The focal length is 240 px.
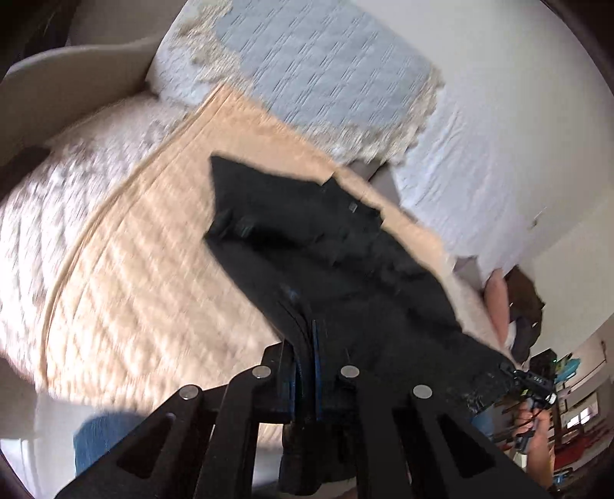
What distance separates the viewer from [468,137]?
613 millimetres

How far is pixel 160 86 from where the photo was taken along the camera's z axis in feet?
1.20

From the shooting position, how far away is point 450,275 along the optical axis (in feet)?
2.58

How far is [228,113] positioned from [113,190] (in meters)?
0.33

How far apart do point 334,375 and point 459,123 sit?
900mm

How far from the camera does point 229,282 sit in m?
0.23

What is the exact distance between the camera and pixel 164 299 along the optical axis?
0.567 feet

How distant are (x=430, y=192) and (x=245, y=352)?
786 millimetres

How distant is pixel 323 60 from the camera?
0.42 metres

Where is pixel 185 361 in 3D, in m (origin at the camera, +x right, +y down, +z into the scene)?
(-0.092, 0.077, 0.156)

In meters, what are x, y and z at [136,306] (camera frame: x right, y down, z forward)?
(-0.134, 0.035, 0.153)

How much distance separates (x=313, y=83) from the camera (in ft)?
1.47

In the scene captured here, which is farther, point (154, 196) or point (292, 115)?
point (292, 115)

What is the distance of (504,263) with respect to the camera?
109.7 cm

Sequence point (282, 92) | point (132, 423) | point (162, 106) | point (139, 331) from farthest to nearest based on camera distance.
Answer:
point (282, 92)
point (162, 106)
point (139, 331)
point (132, 423)

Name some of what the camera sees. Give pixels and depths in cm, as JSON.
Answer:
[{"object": "beige quilt", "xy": [146, 268], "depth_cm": 17.5}]

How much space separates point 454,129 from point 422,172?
0.712 ft

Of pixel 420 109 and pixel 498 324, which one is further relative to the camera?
pixel 498 324
